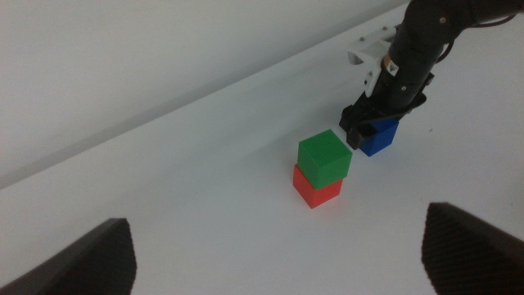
Which way, and how far, should the hand shift sideways to be centered on the green cube @ <324, 154>? Give it in centimetres. About 7.4 cm to the right.
How far is it, along the gripper's heading, from the fingertips to the green cube @ <324, 154>? Give it in centimetres. I'd say 32.2 cm.
